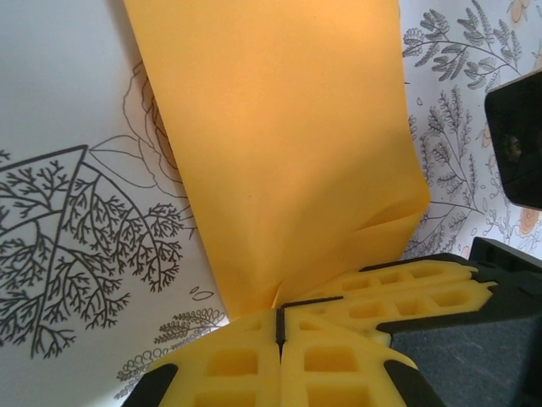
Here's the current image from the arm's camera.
Prompt: What's the distance to the thin orange-yellow paper sheet @ [279, 153] from the camera position?
Options: 9.7 cm | 5.0 cm
Response: 9.7 cm

Prompt: What's the distance to the surface at [232, 79] from the camera position?
Options: 15.2 cm | 27.4 cm | 8.4 cm | 49.3 cm
Response: 8.4 cm

Prompt: What's the distance to the surface at [314, 254] from the camera position?
Options: 6.3 cm | 11.2 cm
Response: 11.2 cm

